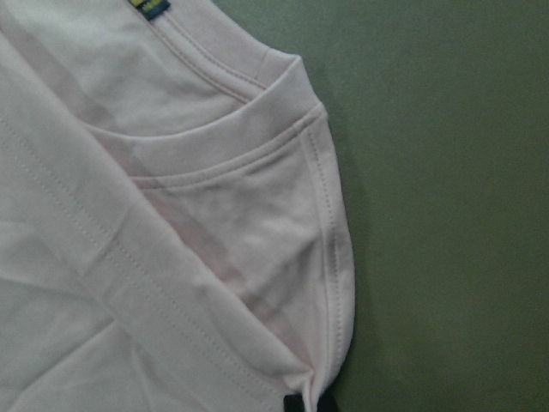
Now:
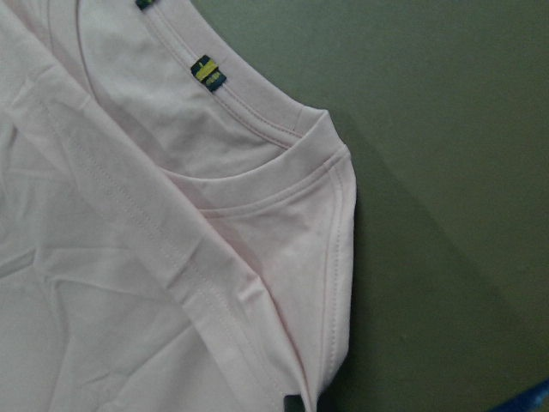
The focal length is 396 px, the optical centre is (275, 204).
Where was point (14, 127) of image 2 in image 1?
out of view
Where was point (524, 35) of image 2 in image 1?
out of view
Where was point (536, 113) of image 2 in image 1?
out of view
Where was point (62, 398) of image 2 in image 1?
out of view
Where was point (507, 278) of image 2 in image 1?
out of view
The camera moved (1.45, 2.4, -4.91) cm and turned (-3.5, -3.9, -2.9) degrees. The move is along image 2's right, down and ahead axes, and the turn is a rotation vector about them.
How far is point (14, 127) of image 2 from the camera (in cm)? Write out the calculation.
In image 1: out of view, so can't triangulate
Depth ≈ 22.6 cm
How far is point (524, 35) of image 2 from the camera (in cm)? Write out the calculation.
In image 1: out of view, so can't triangulate
Depth ≈ 18.4 cm
